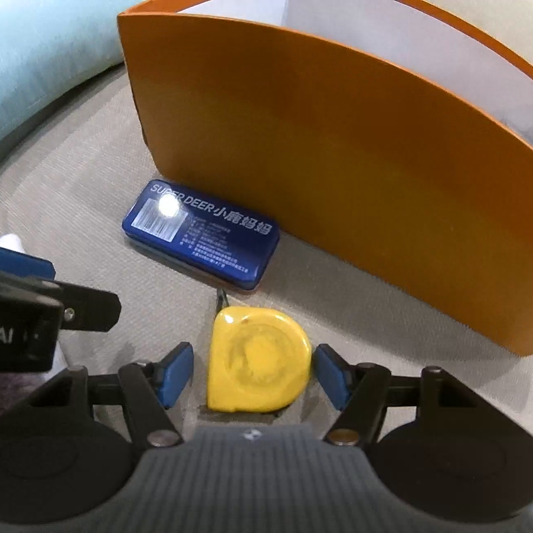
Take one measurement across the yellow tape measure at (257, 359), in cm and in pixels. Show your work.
Physical size: about 4.2 cm
Opposite edges: (208, 357), (311, 363)
Size in pixels = sqrt((311 - 208)^2 + (363 - 357)^2) = 103 px
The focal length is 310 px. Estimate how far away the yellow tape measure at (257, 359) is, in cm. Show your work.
Depth = focal length * physical size / size in pixels = 310 * 4.2 / 103 = 12.6 cm
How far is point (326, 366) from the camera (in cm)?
10.9
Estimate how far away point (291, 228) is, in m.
0.172
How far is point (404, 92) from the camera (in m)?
0.078
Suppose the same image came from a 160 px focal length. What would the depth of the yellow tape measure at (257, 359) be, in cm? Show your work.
Depth = focal length * physical size / size in pixels = 160 * 4.2 / 103 = 6.5 cm
